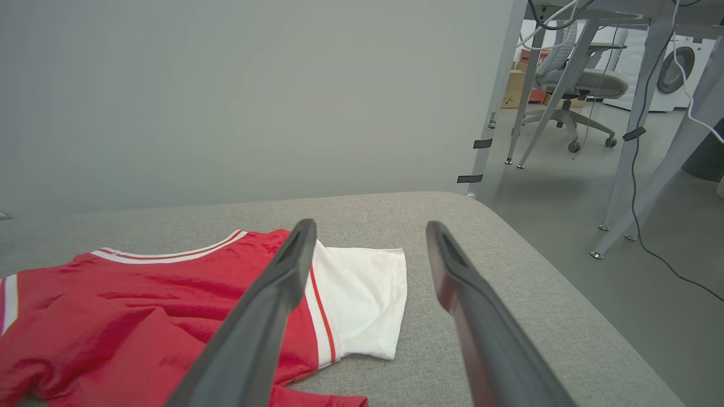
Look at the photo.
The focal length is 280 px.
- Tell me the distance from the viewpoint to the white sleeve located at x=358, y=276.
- about 295 millimeters
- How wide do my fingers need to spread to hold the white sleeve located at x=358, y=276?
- about 89 millimeters
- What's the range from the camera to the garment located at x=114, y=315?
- about 207 millimeters
